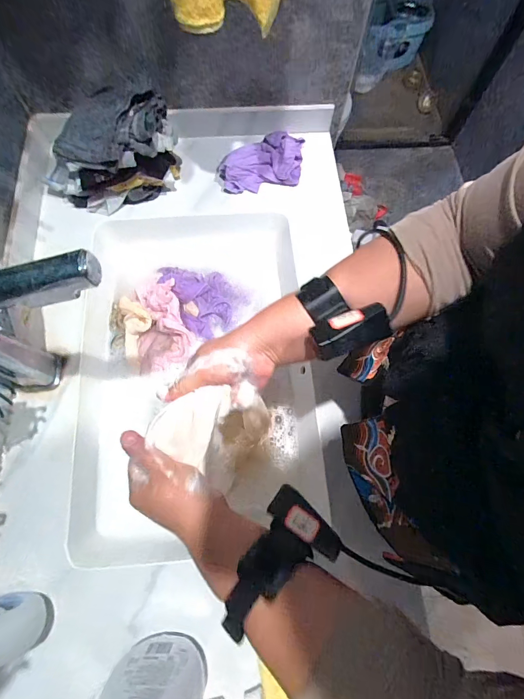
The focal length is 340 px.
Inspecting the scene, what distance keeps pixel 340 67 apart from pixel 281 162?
0.179 m

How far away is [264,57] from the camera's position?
54.6 centimetres

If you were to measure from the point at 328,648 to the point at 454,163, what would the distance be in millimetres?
2022

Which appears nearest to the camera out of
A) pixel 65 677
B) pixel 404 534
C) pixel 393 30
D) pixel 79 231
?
pixel 404 534

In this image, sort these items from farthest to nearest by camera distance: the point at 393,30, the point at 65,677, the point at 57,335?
the point at 393,30 → the point at 57,335 → the point at 65,677

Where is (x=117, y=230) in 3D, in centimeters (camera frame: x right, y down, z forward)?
(-25.6, -21.2, 60.6)

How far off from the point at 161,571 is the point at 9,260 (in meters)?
0.489

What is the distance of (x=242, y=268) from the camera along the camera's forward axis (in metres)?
0.692

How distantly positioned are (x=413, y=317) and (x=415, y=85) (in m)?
2.160

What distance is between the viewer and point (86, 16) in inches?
19.20

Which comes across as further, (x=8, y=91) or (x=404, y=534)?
(x=8, y=91)

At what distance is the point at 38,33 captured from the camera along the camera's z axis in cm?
50.0

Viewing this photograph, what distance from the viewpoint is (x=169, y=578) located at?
42.8cm

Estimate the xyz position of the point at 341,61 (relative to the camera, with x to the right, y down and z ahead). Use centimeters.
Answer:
(13.3, -48.0, 57.0)

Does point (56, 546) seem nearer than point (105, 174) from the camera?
Yes

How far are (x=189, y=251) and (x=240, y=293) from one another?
0.143 m

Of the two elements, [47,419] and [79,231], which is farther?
[79,231]

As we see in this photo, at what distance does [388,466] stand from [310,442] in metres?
0.212

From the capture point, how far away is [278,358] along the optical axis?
34.9 cm

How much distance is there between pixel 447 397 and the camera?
0.952 feet

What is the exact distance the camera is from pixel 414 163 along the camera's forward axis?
5.587ft

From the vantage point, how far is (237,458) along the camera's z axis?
530mm

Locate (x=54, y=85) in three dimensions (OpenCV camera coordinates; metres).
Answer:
(-0.342, -0.435, 0.562)
